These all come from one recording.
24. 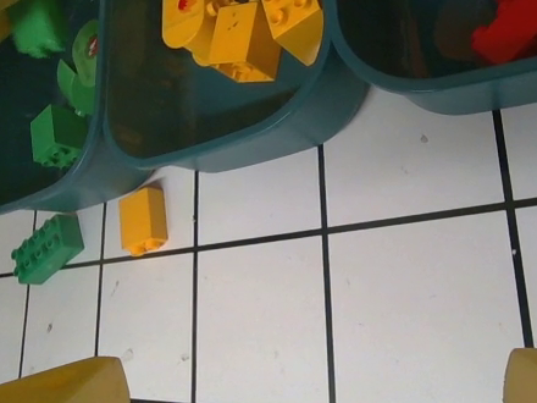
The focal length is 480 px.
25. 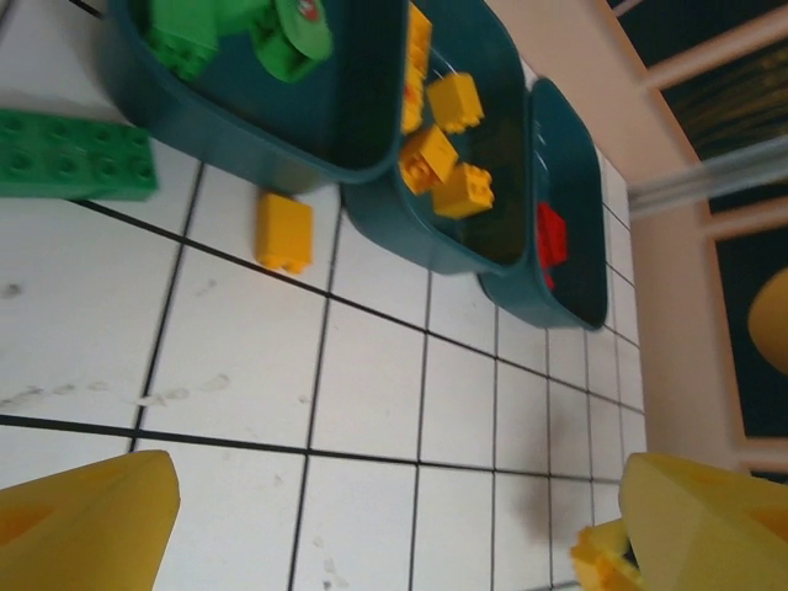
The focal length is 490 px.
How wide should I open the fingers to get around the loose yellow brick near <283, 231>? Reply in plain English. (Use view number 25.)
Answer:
roughly 4cm
